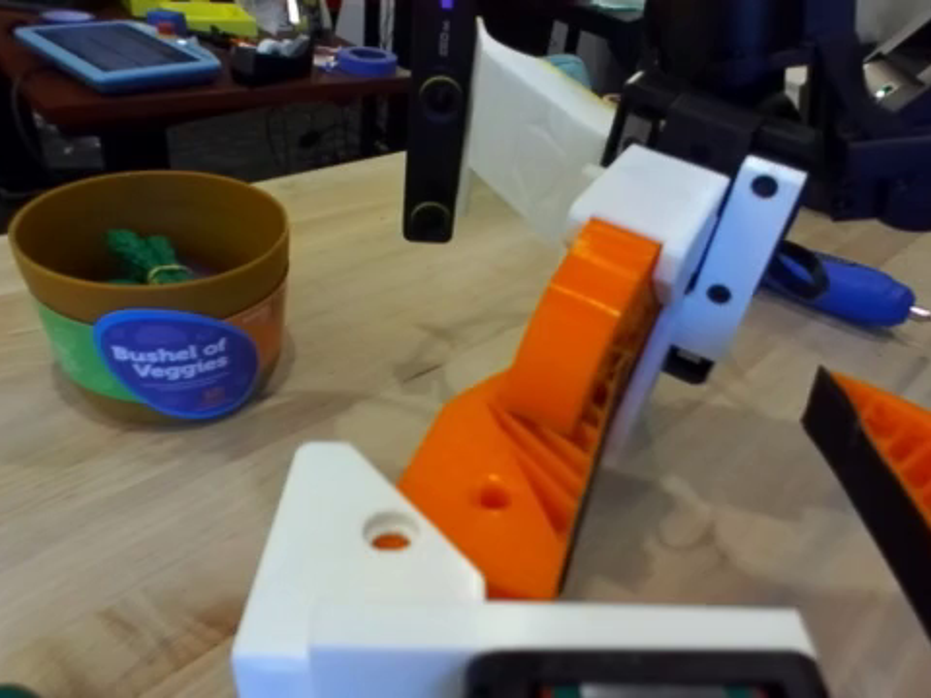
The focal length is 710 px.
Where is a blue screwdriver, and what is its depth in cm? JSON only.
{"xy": [848, 289], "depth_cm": 56.0}
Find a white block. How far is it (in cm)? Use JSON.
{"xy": [342, 563], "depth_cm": 11.0}
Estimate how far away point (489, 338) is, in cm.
49.5
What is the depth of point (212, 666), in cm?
28.1
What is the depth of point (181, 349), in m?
0.345
